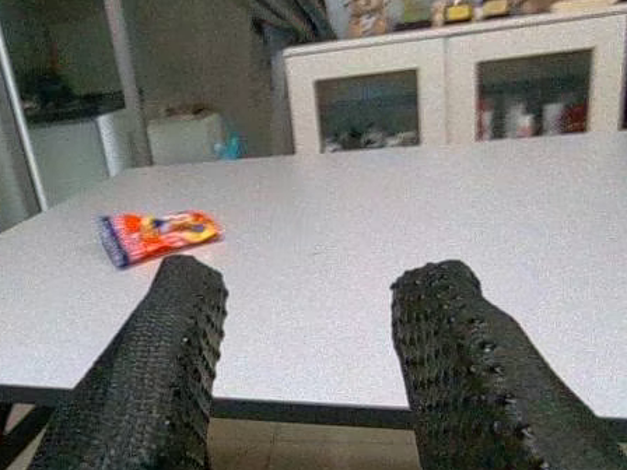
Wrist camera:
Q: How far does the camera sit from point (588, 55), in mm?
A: 1133
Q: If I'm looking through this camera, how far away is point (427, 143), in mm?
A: 1216
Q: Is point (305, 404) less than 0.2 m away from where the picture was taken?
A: nope
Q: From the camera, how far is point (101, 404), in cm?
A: 6.1
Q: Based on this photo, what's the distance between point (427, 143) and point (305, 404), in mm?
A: 964
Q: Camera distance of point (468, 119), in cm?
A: 119.0
